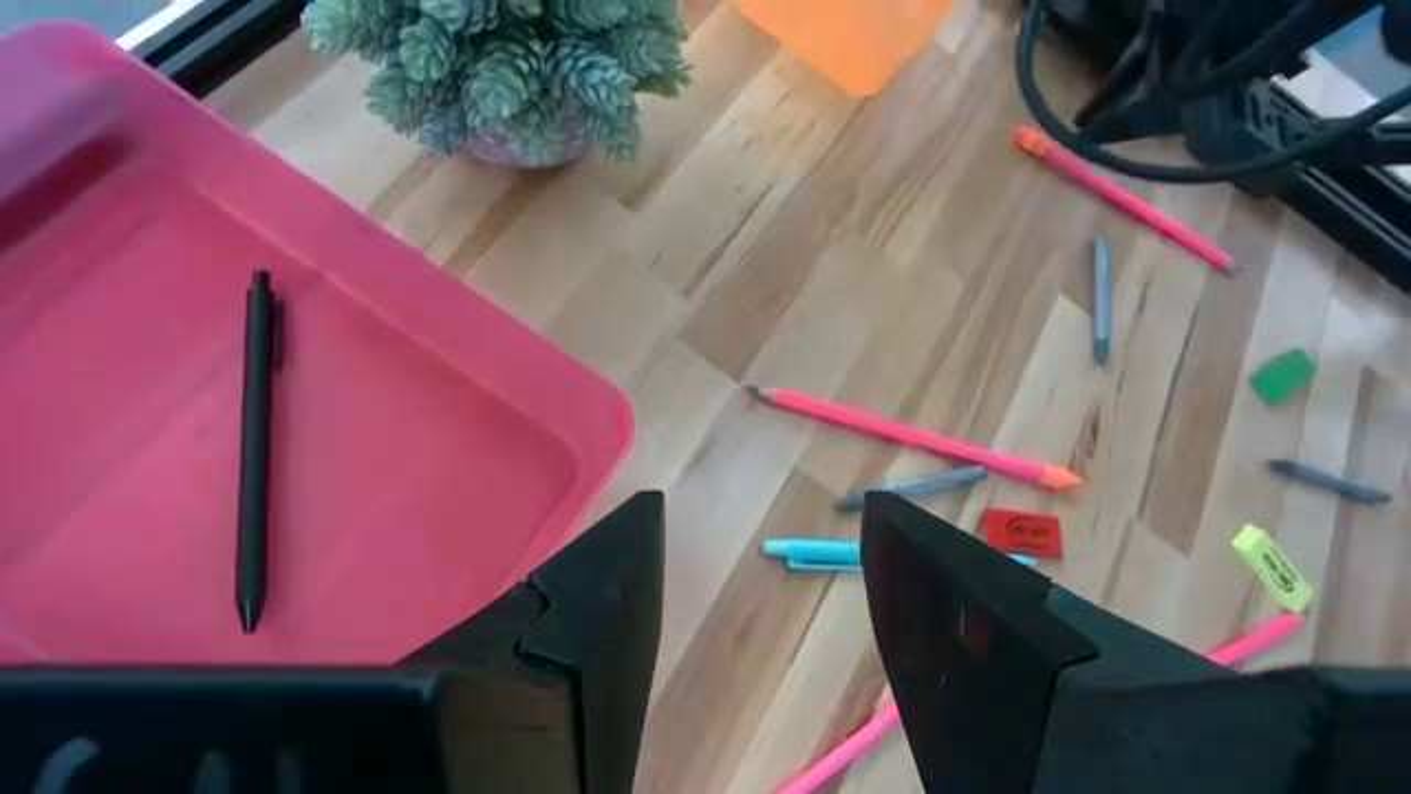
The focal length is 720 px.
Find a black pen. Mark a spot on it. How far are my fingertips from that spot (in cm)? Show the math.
Where the fingertips would meet: pixel (776, 528), depth ≈ 11.0 cm
Black pen: pixel (261, 307), depth ≈ 29.4 cm
Ahead = object depth - fingertip depth = 29.4 - 11.0 = 18.4 cm
Right of the fingertips ≈ -19.7 cm
Down from the fingertips ≈ -5.9 cm
Distance = sqrt(ahead^2 + right^2 + down^2) = sqrt(18.4^2 + (-19.7)^2 + (-5.9)^2) = 27.6 cm
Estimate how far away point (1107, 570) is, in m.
0.378
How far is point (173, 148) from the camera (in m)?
0.298
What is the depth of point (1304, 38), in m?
0.326
